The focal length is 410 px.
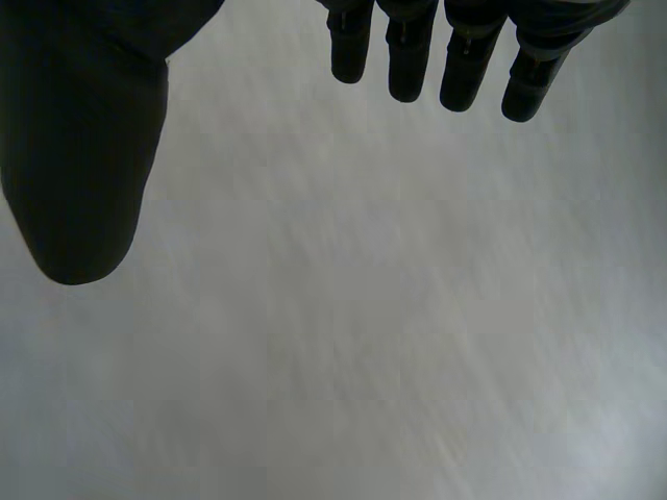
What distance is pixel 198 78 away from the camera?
0.575 m

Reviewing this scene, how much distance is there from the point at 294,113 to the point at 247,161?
107mm

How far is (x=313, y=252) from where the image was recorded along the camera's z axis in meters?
0.713

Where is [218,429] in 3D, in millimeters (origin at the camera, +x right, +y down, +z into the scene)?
(-195, 320, 714)

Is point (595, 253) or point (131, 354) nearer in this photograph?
point (131, 354)

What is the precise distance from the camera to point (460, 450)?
3.335 feet

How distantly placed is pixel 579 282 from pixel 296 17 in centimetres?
94.5

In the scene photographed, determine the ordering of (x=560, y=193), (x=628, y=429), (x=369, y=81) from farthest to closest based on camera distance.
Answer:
1. (x=628, y=429)
2. (x=560, y=193)
3. (x=369, y=81)

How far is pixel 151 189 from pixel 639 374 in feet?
5.048

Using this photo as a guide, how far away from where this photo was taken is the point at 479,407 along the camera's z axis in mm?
1009

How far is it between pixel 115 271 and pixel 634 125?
3.913ft

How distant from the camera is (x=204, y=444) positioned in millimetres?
709

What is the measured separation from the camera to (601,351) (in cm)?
119.1

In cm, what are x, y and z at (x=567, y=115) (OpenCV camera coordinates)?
(52.7, -29.2, 90.3)

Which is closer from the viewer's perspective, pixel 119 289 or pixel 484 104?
pixel 119 289

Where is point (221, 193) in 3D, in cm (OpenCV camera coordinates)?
(-16.5, -8.1, 62.5)

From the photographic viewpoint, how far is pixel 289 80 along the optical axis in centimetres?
62.9

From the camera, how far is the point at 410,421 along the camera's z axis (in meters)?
0.915

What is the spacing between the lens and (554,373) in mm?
1115

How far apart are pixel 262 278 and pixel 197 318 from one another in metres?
0.120

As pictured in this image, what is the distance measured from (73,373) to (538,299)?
0.982 m

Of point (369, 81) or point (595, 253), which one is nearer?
point (369, 81)

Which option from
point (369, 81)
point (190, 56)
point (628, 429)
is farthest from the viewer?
point (628, 429)
